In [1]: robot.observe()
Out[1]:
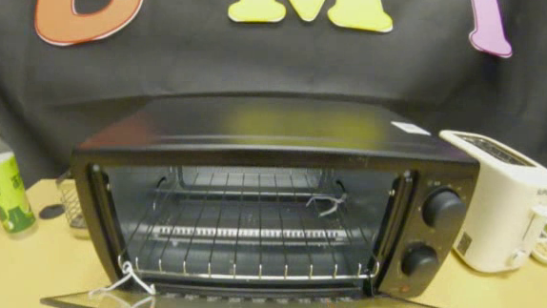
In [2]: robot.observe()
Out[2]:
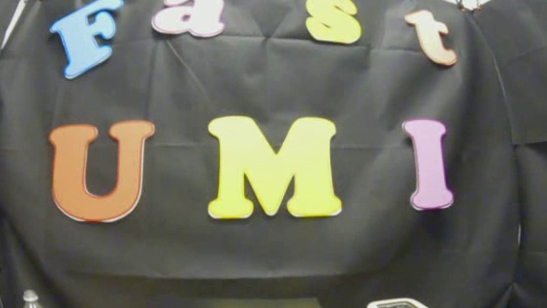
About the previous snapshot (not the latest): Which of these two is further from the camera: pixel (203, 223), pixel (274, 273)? pixel (203, 223)
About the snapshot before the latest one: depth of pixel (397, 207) around 0.23 meters
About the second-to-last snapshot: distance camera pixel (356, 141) around 0.23 meters
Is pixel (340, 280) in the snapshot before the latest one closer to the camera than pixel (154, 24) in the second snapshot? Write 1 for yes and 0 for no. 1
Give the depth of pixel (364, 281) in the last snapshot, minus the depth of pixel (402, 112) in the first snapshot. 0.12 meters
